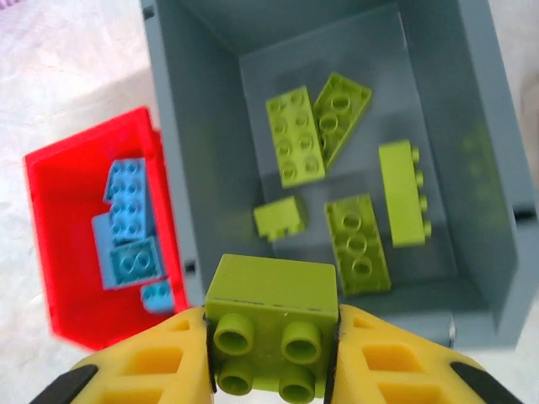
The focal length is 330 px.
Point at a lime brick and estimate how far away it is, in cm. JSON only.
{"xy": [358, 250], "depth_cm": 22.5}
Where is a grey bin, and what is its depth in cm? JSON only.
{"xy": [225, 55], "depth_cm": 25.2}
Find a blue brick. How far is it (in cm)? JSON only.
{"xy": [156, 295], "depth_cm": 27.0}
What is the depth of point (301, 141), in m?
0.227
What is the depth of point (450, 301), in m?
0.189
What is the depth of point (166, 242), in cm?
21.1
